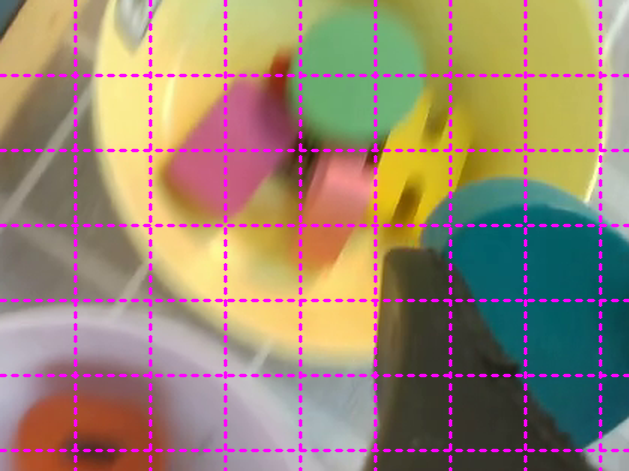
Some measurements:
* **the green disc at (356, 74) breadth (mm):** 39
